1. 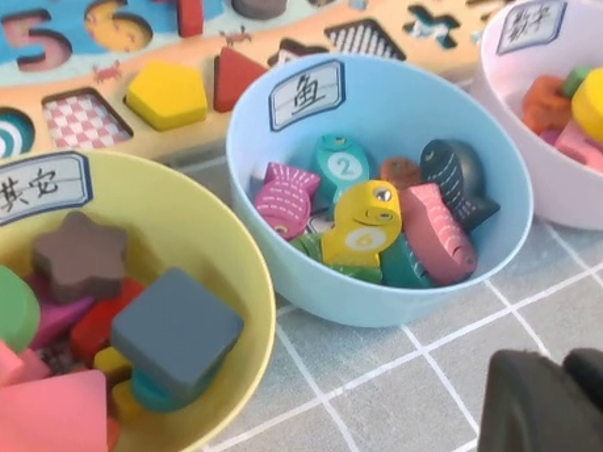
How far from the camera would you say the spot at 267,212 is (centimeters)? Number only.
31.6
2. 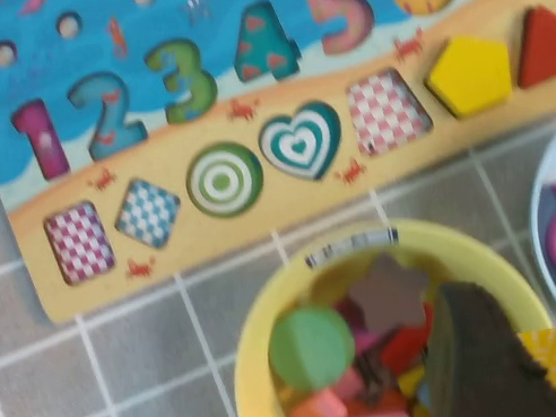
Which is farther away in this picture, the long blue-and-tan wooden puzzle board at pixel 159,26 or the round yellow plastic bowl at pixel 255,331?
long blue-and-tan wooden puzzle board
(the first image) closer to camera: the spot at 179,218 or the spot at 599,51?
spot at 179,218
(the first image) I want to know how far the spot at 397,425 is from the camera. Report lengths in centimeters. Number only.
29.7
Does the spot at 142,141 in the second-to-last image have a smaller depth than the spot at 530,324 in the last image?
no
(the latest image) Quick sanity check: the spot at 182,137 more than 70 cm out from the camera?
no
